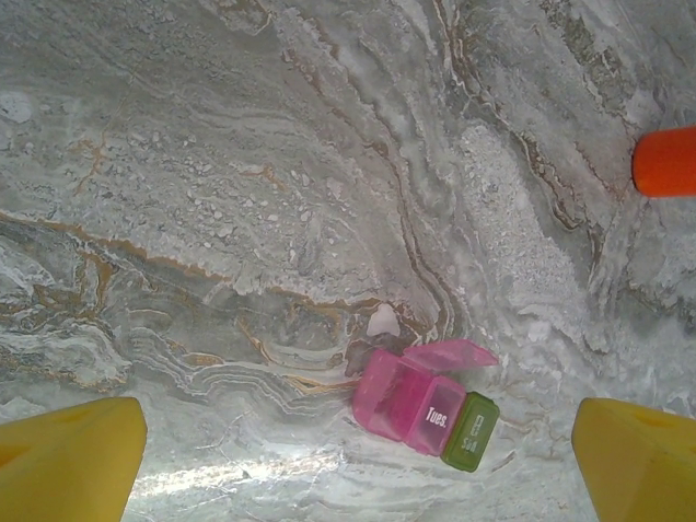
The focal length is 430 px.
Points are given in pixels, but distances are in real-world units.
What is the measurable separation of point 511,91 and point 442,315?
0.146m

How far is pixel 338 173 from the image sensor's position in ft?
0.691

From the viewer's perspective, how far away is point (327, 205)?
8.22 inches

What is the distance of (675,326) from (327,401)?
372 mm

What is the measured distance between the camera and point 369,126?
0.217 meters

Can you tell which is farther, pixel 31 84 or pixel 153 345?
pixel 153 345

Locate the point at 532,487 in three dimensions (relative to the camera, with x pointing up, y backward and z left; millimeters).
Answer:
(-165, -309, -135)

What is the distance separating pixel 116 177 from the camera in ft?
0.536

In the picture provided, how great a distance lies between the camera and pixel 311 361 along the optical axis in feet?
0.693

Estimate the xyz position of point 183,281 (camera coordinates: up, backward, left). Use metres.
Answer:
(-0.009, -0.179, 0.068)

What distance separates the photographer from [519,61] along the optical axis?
0.267m

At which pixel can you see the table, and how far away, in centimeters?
(216,162), 18.1 centimeters

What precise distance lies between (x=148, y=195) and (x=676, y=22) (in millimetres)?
441

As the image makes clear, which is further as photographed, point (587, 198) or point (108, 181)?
point (587, 198)

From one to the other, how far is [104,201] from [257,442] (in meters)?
0.125

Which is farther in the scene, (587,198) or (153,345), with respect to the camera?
(587,198)

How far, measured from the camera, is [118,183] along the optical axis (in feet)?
0.538

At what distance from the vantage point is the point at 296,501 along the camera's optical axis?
8.38 inches
